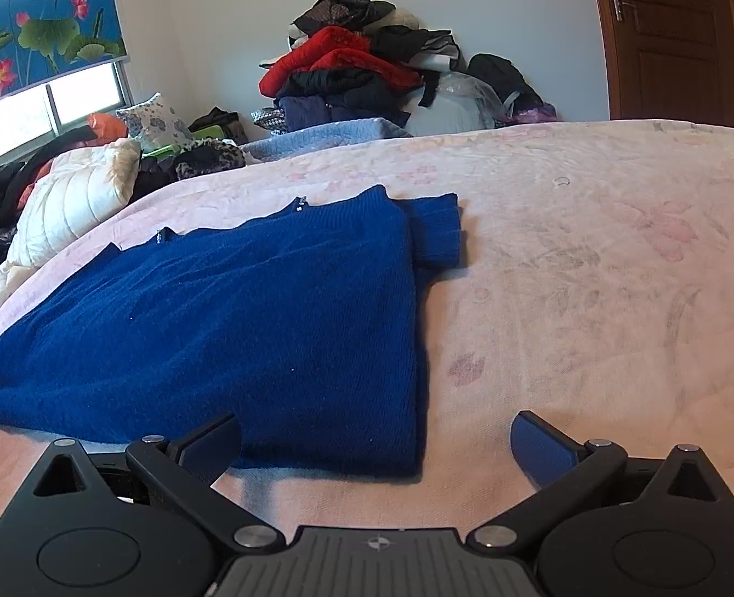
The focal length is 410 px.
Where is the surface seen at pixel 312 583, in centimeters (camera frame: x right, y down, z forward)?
(-0.7, 3.8, 4.4)

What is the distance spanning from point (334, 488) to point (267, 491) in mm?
26

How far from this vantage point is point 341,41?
1.423 metres

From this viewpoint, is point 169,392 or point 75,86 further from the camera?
point 75,86

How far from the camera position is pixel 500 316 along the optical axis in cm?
19.7

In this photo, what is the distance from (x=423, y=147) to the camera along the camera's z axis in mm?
525

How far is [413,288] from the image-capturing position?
20.6 cm

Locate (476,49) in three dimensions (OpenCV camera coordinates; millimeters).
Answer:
(552, -1300, 1787)

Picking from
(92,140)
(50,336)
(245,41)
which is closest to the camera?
(50,336)

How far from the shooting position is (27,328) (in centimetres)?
28.4

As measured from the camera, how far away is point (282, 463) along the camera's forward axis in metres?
0.143

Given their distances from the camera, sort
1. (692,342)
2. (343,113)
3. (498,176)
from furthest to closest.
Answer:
(343,113) > (498,176) > (692,342)

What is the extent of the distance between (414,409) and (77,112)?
2.610m

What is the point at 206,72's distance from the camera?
2.375m

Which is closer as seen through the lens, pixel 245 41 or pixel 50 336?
pixel 50 336

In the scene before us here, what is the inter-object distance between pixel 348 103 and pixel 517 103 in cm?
79.2

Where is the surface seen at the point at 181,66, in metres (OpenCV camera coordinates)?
(-1.335, -1.689, 2.385)

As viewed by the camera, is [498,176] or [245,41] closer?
[498,176]

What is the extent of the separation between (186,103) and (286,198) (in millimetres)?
2707

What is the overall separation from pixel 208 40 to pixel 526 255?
114.34 inches

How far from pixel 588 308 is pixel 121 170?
78.3cm

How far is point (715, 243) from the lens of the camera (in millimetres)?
202

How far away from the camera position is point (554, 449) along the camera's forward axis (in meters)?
0.096
